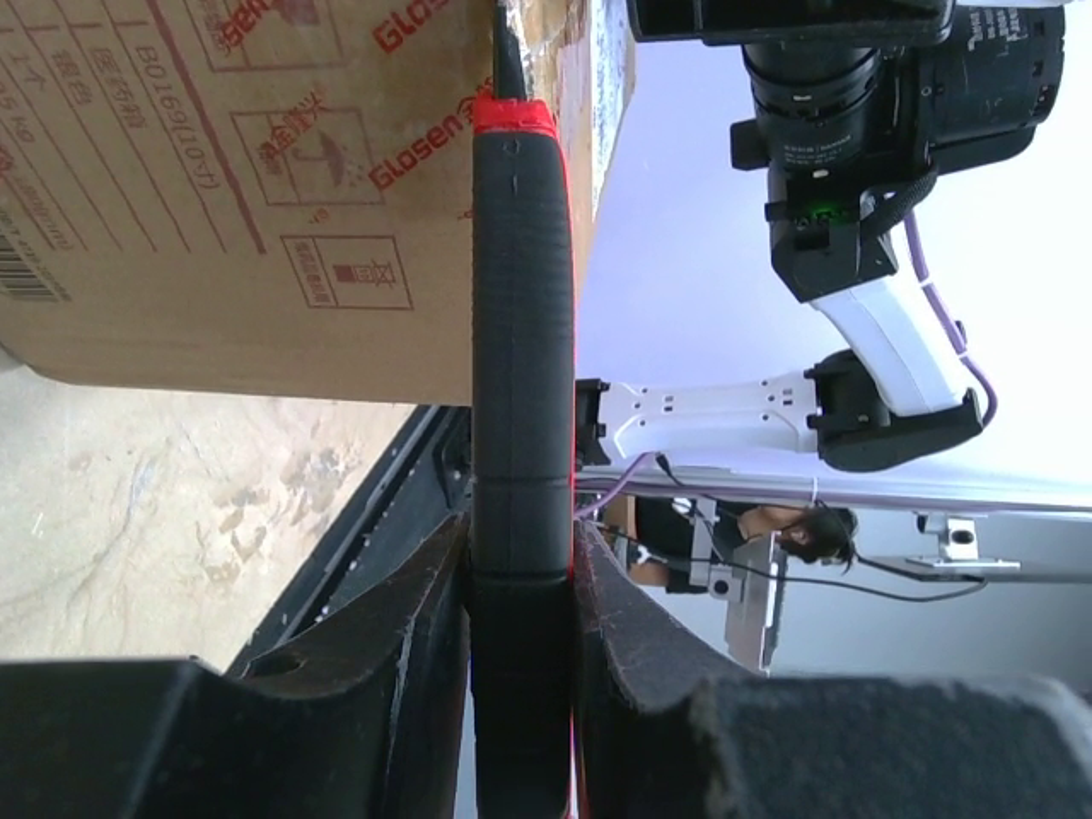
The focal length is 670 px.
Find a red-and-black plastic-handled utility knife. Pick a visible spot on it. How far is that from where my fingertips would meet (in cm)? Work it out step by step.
Where the fingertips would meet: at (520, 525), depth ≈ 14.8 cm
Red-and-black plastic-handled utility knife: at (524, 290), depth ≈ 10.5 cm
Ahead = object depth - fingertip depth = 10.5 - 14.8 = -4.3 cm
Right of the fingertips ≈ 0.3 cm
Down from the fingertips ≈ -4.4 cm
Total distance = √(ahead² + right² + down²) = √((-4.3)² + 0.3² + (-4.4)²) = 6.2 cm
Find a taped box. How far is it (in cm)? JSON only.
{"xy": [236, 174], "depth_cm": 15.6}
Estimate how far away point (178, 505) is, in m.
0.30
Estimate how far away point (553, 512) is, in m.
0.11
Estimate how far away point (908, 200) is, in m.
0.34
